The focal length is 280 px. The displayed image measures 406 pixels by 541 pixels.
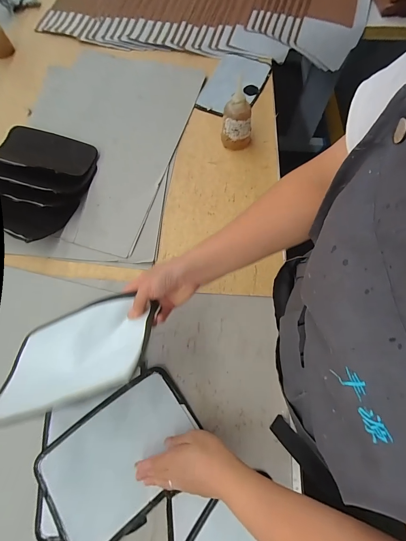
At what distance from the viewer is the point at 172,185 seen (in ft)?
1.908

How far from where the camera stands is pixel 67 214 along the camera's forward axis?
1.735 ft

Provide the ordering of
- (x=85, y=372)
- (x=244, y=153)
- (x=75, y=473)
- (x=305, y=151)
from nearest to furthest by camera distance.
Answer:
(x=85, y=372) → (x=75, y=473) → (x=244, y=153) → (x=305, y=151)

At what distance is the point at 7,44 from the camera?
2.211ft

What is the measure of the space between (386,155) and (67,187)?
1.701ft

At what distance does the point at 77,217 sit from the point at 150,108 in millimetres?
337

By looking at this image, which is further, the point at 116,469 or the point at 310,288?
the point at 116,469

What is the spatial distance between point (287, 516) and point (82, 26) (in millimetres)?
1104

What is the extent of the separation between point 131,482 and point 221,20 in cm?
107.4

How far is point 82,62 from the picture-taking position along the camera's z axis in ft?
2.177

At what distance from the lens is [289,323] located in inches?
15.69

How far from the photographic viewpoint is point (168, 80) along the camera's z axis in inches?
25.21

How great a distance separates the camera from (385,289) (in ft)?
0.514

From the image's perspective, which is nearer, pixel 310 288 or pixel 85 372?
pixel 310 288

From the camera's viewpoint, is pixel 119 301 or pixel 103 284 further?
pixel 103 284

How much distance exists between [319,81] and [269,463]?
53.60 inches

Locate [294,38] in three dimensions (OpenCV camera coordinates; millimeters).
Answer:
(254, -647, 726)

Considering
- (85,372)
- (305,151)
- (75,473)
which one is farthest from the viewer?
(305,151)

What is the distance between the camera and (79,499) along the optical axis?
40.9 cm

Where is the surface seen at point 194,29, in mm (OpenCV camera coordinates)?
(-24, -693, 740)

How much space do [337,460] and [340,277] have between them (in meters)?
0.130

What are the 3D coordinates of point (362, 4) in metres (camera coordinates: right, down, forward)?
(0.465, -0.776, 0.757)

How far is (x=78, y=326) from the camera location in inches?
15.22
